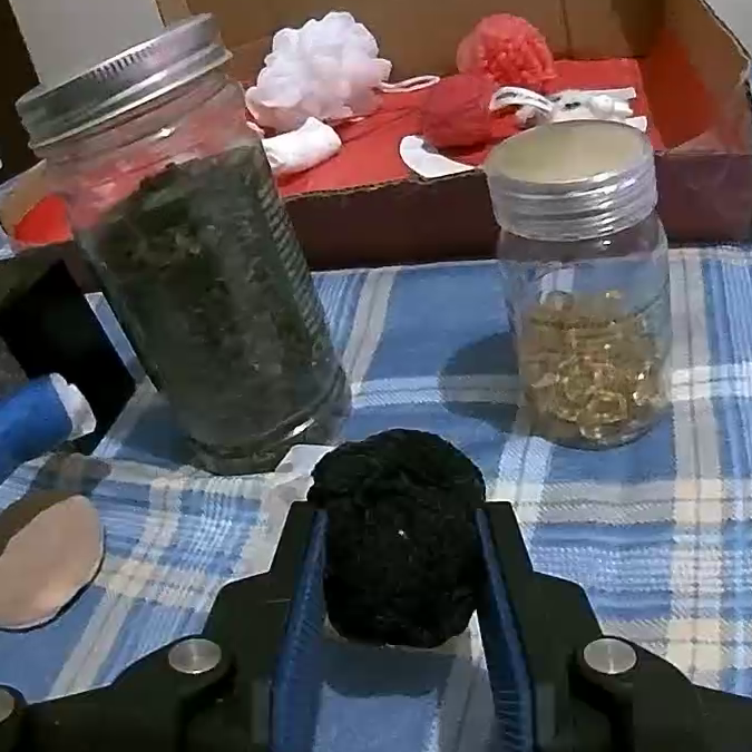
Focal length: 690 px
What is the camera-relative position of the tall dark jar, in m, with the axes x right, y down, z forward? (-0.047, -0.021, 0.166)
pos of the white puff relative to cam, x right, y down, z forward, in m (-0.046, -0.181, 0.404)
Using a camera-centered coordinate system with x right, y down, z forward, where is the black fuzzy ball, in m? (0.001, 0.031, 0.111)
